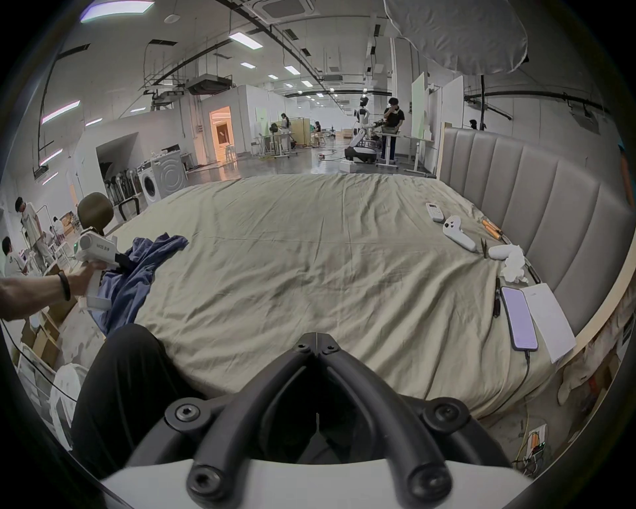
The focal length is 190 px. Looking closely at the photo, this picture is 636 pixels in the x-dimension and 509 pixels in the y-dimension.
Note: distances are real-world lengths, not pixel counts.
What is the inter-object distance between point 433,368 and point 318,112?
790.6cm

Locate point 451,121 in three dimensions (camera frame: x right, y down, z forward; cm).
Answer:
(196.1, -194.9, 182.7)

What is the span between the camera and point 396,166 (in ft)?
11.235

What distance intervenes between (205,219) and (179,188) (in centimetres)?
254.7

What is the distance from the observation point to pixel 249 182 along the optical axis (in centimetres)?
102.8

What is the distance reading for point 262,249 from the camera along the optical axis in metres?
0.450

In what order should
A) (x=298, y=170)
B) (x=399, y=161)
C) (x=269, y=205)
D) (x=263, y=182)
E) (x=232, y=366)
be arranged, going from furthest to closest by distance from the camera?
1. (x=399, y=161)
2. (x=298, y=170)
3. (x=263, y=182)
4. (x=269, y=205)
5. (x=232, y=366)

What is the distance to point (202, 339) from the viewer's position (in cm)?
25.0

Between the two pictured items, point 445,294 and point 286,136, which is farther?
point 286,136

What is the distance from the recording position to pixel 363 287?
341mm

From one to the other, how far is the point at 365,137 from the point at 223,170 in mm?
3939

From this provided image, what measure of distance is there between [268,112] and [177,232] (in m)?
7.972

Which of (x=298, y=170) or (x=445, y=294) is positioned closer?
(x=445, y=294)

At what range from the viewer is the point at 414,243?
44.5 centimetres

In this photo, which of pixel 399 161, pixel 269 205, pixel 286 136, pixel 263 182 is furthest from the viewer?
pixel 286 136

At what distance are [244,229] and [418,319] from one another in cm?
50.1

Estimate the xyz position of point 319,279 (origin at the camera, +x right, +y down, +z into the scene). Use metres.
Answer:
(0.002, 0.048, 0.366)

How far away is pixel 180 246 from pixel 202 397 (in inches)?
17.16

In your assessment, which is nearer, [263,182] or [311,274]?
[311,274]

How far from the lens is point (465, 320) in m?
0.254

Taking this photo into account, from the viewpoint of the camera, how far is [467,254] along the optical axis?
39.7cm

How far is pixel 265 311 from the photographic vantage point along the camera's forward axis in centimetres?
30.4

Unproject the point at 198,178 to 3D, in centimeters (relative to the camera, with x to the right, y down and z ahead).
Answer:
(-338.3, -216.0, 435.6)
